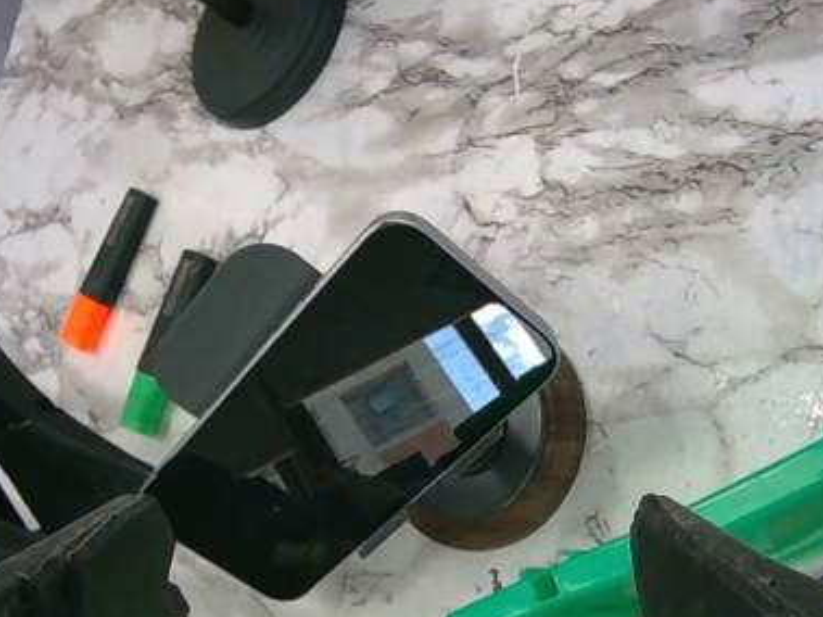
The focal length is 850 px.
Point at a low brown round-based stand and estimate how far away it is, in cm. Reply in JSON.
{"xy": [511, 487], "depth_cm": 32.1}
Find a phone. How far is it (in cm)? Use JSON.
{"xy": [389, 376], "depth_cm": 25.9}
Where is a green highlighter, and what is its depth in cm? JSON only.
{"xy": [144, 411], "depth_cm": 46.9}
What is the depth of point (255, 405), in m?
0.26
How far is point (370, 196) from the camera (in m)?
0.41
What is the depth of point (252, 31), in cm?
46.0
